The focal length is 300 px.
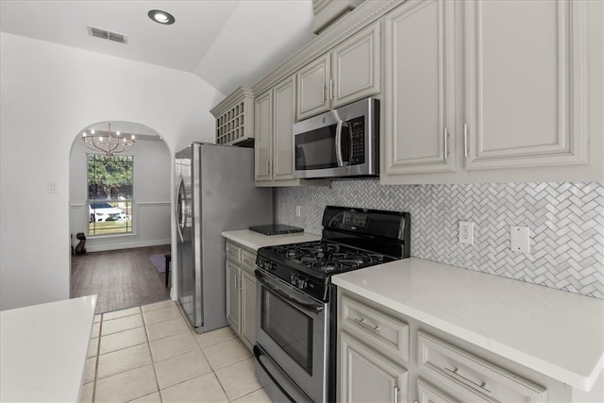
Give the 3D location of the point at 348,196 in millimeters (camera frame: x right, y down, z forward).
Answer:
(359, -36, 2275)

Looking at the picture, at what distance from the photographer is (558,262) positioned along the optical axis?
1.23 metres

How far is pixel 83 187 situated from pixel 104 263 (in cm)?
209

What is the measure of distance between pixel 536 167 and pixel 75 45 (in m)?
3.97

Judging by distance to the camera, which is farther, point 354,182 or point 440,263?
point 354,182

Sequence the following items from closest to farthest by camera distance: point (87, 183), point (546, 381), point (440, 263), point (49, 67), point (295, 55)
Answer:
point (546, 381) → point (440, 263) → point (295, 55) → point (49, 67) → point (87, 183)

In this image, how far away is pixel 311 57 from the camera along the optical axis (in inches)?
80.0

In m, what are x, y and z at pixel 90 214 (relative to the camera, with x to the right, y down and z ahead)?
(-4.65, 0.29, 6.50)

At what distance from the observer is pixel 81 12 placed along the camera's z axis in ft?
8.18

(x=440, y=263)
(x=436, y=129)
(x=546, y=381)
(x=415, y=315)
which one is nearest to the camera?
(x=546, y=381)

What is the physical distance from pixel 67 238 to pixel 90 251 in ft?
13.1

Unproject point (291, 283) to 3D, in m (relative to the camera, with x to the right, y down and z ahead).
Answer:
(-0.06, 0.46, 1.67)

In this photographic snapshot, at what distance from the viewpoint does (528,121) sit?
103 cm

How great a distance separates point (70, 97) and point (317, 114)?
8.89ft

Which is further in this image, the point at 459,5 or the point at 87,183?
the point at 87,183

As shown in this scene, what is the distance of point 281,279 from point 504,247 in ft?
3.83

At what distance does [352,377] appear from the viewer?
134 cm

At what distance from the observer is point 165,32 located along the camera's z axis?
279 cm

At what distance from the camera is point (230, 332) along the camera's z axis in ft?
9.23

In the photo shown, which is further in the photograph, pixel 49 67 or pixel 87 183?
pixel 87 183

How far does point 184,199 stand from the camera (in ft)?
9.82

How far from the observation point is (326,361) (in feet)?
4.73

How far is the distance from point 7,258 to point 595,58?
4.27 meters
